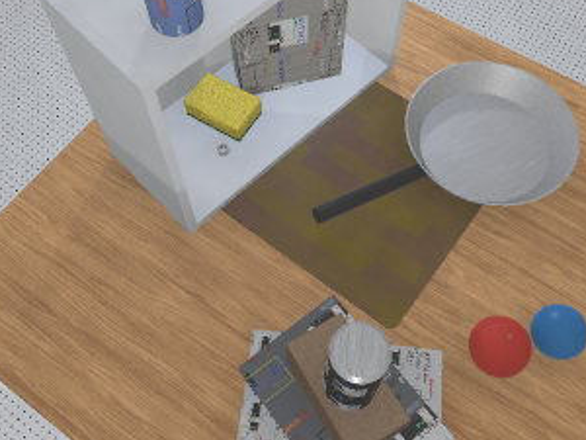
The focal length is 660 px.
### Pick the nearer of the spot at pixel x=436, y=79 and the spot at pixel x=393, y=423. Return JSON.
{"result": "spot at pixel x=393, y=423"}

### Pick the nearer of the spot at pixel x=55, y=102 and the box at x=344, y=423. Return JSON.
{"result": "box at x=344, y=423"}

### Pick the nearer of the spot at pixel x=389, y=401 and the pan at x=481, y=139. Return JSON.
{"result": "spot at pixel x=389, y=401"}

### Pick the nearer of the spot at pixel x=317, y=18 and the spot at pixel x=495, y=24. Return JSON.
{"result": "spot at pixel x=317, y=18"}

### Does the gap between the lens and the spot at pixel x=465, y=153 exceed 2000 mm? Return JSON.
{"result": false}

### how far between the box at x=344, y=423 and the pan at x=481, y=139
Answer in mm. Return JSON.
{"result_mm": 485}

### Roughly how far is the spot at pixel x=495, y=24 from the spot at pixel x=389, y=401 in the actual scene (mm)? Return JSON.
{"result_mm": 1484}

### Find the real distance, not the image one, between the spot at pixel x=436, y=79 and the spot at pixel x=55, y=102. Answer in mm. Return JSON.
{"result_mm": 1168}

